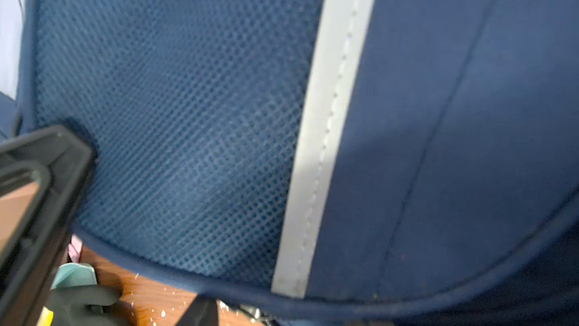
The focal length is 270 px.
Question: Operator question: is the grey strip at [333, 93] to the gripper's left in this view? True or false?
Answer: False

